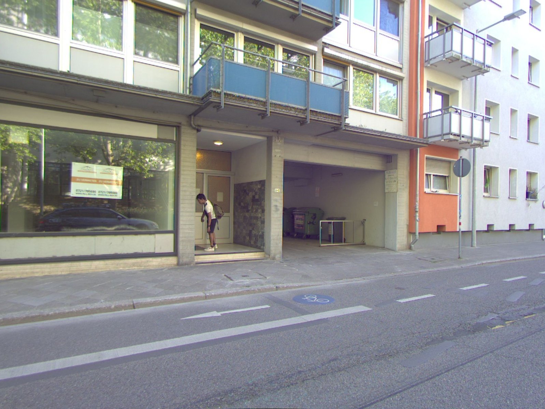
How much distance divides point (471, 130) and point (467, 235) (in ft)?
15.0

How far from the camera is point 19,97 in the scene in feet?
21.6

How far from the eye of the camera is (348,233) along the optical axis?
14371 millimetres

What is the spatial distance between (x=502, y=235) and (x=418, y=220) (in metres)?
6.65

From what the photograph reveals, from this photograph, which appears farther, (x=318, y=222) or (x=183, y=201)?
(x=318, y=222)

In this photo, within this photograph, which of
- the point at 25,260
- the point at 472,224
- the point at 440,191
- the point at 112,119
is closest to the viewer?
the point at 25,260

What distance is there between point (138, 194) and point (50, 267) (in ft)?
20.0

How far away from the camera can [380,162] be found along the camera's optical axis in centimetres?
1252

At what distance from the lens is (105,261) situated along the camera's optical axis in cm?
742

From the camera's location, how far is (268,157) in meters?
9.50

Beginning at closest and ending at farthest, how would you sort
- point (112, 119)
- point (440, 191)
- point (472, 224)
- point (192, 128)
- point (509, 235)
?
point (112, 119) → point (192, 128) → point (440, 191) → point (472, 224) → point (509, 235)

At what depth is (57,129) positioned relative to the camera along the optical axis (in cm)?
700

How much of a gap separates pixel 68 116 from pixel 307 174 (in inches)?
442

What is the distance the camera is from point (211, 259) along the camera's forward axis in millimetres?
8502

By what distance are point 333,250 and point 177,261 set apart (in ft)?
16.7

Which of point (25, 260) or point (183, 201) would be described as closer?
point (25, 260)

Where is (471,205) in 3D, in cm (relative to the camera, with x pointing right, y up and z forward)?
(824, -5, 1397)

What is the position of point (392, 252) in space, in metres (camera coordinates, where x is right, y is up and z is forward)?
(4.05, -1.54, 11.34)

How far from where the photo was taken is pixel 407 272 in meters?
8.38

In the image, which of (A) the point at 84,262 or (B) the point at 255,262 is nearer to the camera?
(A) the point at 84,262

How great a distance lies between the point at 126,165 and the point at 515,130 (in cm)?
1794

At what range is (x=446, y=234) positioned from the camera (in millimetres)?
13753

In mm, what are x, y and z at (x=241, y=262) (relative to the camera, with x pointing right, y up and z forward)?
(-778, -1421, 8461)
